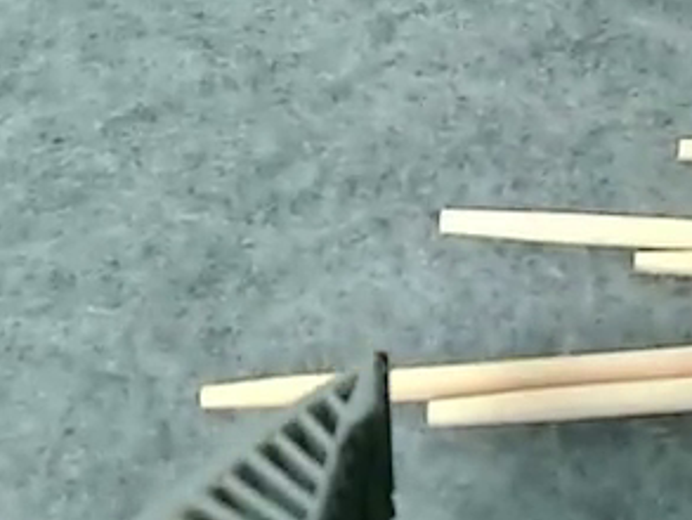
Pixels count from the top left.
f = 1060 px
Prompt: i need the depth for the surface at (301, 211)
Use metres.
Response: Approximately 0.210 metres.

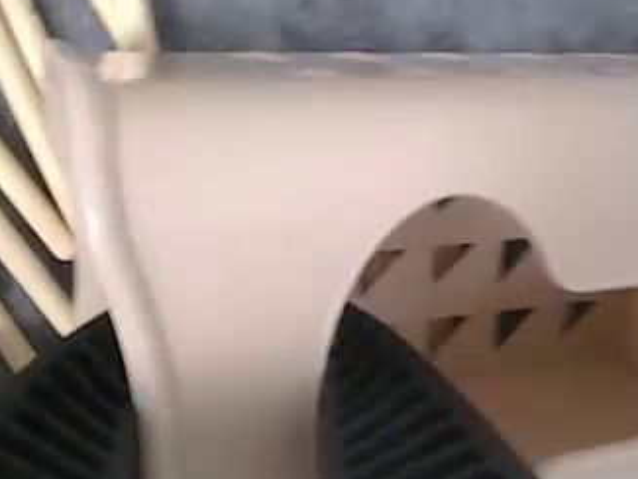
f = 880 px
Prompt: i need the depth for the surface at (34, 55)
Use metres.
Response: Approximately 0.167 metres.

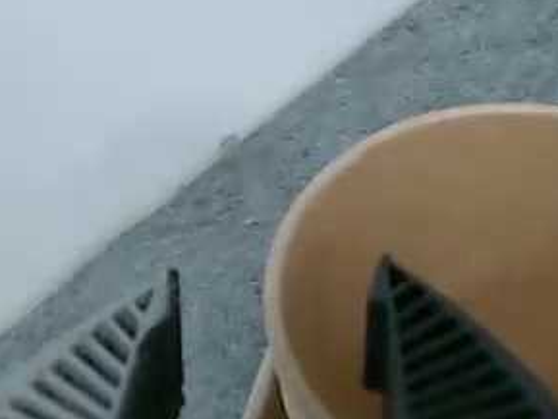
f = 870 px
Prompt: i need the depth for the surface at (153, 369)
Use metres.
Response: Approximately 0.111 metres.

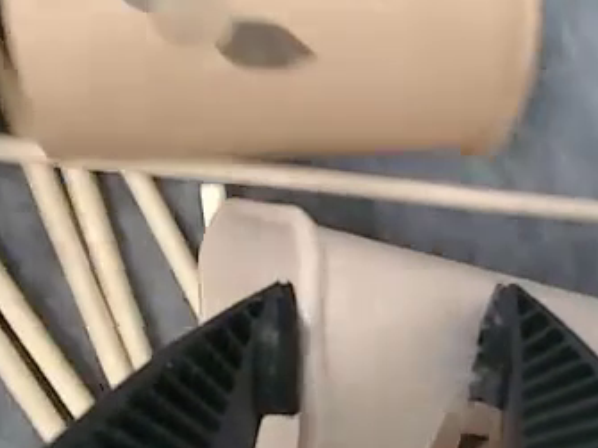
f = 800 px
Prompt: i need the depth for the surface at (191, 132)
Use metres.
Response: Approximately 0.145 metres.

